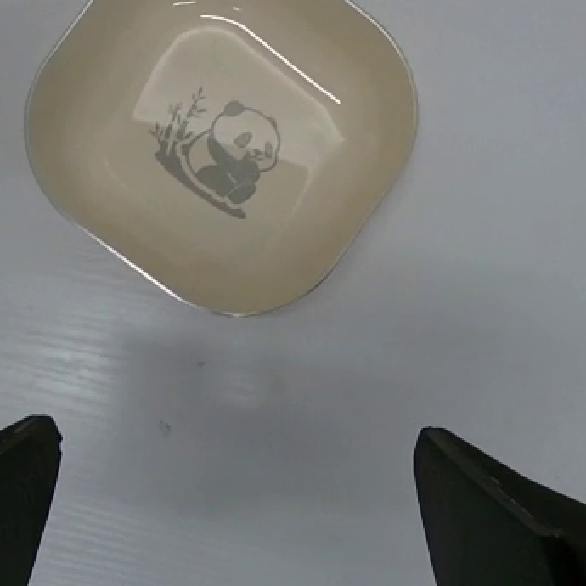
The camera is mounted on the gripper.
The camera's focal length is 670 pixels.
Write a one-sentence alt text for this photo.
A shallow dish with rounded corners sits on a pale surface, with two dark gripper fingers at the bottom edges of the view.
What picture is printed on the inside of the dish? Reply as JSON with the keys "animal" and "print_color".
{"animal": "panda", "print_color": "grey"}
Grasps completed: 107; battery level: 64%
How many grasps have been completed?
107 grasps have been completed.
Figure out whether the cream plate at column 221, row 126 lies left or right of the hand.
left
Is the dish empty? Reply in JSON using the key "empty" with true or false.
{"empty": true}
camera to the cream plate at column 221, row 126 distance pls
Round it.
30 cm
